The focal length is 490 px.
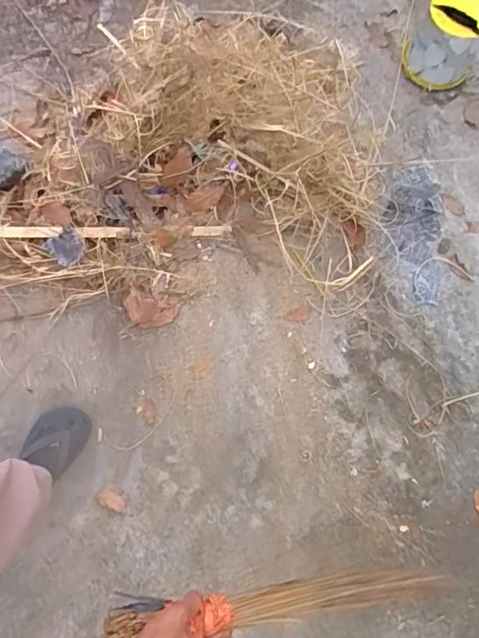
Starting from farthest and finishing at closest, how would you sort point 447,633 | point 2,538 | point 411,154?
point 411,154, point 447,633, point 2,538

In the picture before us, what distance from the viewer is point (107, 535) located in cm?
98.6

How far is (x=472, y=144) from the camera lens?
3.779ft

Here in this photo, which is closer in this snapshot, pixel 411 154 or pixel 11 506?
pixel 11 506

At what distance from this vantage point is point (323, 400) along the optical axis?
103.5 centimetres

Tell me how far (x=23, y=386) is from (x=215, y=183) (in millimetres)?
604

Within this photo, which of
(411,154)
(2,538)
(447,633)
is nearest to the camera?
(2,538)

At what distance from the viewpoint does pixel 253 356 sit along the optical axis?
3.495 feet

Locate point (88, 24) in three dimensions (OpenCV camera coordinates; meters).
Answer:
(-0.386, -0.757, 1.233)

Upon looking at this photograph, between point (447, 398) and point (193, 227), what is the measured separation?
65.9 centimetres

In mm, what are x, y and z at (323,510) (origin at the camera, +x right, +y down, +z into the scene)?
(169, 386, 989)

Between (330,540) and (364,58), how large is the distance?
1.126m

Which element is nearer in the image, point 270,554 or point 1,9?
point 270,554

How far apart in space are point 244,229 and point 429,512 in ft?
2.303

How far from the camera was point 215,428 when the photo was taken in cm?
103.2

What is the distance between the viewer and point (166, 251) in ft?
3.517

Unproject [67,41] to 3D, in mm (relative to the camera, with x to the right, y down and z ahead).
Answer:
(-447, -719, 1249)

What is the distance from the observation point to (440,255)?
1.090 meters

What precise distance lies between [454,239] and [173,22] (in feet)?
2.420

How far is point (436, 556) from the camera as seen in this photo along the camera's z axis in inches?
37.82

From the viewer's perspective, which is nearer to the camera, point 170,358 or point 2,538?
point 2,538

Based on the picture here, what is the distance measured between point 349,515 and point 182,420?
0.387 m

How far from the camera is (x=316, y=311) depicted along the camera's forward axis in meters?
1.076
